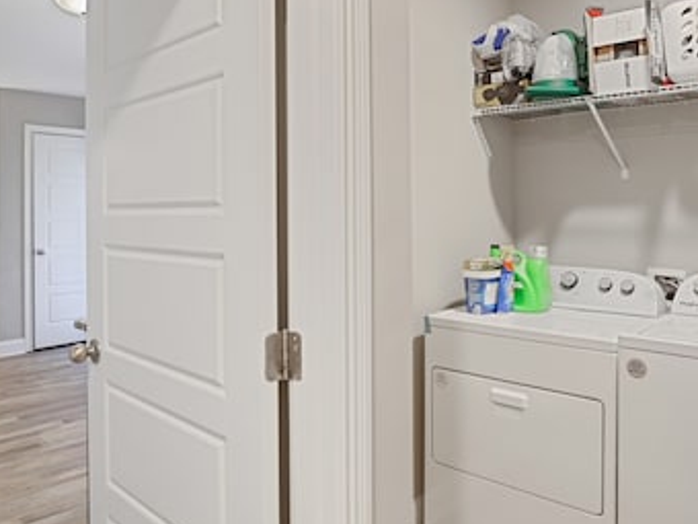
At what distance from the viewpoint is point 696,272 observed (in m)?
2.33

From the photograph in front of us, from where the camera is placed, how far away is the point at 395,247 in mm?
1086

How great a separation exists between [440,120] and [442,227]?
1.41 ft

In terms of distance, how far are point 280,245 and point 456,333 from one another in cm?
127

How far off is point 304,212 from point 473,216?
5.39 feet

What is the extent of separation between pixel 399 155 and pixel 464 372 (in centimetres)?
131

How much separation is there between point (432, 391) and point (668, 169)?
127 centimetres

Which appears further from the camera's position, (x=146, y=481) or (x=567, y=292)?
(x=567, y=292)

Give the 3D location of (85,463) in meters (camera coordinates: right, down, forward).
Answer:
(-1.31, 0.99, 3.06)

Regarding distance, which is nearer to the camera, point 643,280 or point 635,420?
point 635,420

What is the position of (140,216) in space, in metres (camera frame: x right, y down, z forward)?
(-0.48, -0.11, 1.38)

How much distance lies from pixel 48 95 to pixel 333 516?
215 inches

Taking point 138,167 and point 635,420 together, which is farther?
point 635,420

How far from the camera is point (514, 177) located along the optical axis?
9.22ft

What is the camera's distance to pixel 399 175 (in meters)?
1.09

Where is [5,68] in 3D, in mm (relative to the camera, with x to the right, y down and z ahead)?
(-2552, -1440, 4343)

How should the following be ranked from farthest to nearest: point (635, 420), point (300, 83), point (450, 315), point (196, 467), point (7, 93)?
point (7, 93) > point (450, 315) > point (635, 420) > point (196, 467) > point (300, 83)

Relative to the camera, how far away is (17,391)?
4.25 m

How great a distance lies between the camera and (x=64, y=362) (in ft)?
16.5

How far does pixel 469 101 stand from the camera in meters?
2.53

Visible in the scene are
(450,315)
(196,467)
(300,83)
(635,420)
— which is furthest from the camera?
(450,315)

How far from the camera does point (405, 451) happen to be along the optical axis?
117 cm

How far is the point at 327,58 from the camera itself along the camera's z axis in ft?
3.30
